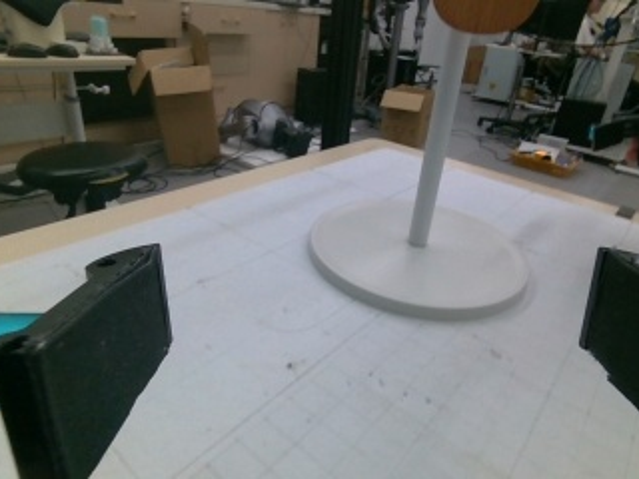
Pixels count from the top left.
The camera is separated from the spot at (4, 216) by 173.7 centimeters.
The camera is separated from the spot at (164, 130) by 217.5 centimeters.
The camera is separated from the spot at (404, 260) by 39.0 centimeters.
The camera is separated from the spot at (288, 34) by 312.8 centimeters.
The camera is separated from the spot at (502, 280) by 37.1 centimeters.
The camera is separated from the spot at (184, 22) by 248.5 centimeters.
